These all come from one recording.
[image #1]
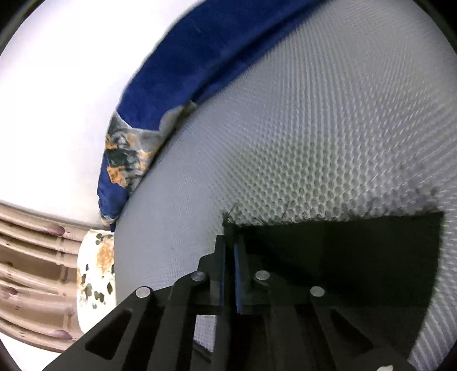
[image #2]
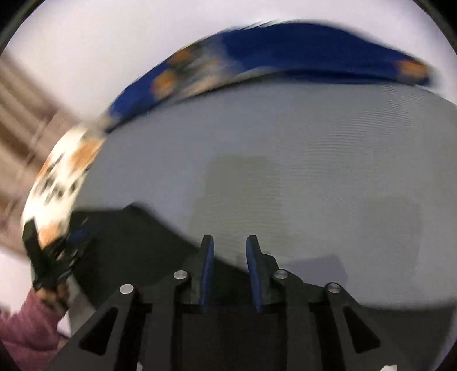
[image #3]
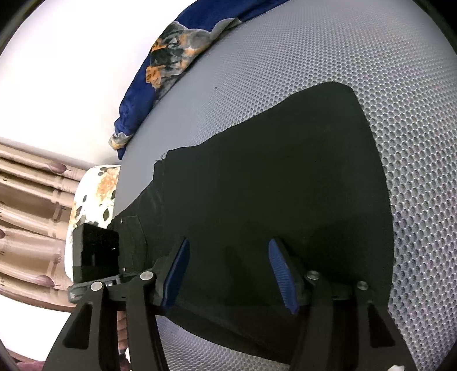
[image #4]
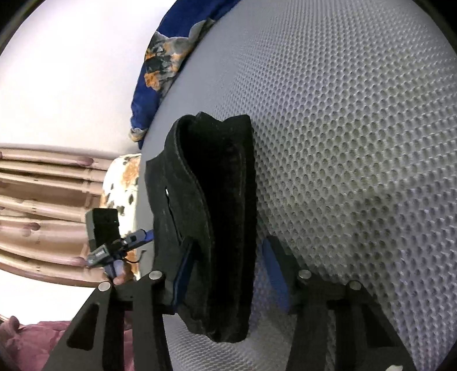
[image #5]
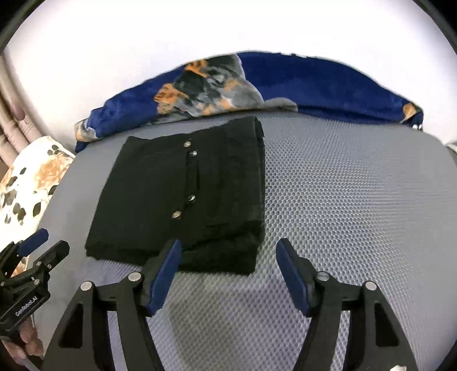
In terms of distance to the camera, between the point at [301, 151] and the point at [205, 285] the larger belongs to the point at [301, 151].
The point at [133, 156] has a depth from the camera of 27.5 centimeters.
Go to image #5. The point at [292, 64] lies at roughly 25.6 centimeters from the camera.
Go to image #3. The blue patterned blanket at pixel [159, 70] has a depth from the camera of 37.3 centimeters.
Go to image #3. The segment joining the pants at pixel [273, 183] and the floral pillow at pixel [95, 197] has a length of 80.9 centimeters.
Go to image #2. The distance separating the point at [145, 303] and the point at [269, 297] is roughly 5.4 centimeters.
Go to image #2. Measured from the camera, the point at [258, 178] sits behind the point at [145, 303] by 16.0 centimeters.
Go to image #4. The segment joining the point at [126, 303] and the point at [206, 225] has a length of 6.2 centimeters.
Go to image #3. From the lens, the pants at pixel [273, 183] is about 14.1 centimeters away.
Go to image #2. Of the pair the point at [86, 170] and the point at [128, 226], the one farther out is the point at [86, 170].
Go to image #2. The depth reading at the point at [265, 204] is 20.0 centimeters.
